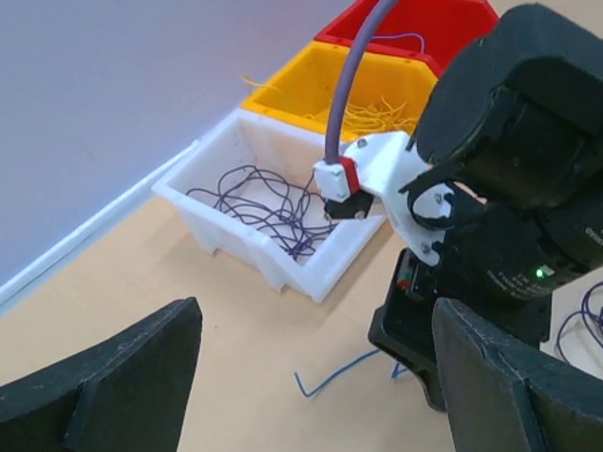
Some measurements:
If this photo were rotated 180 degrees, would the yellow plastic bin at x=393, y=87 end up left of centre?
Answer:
yes
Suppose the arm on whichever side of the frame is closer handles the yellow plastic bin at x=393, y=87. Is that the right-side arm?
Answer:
yes
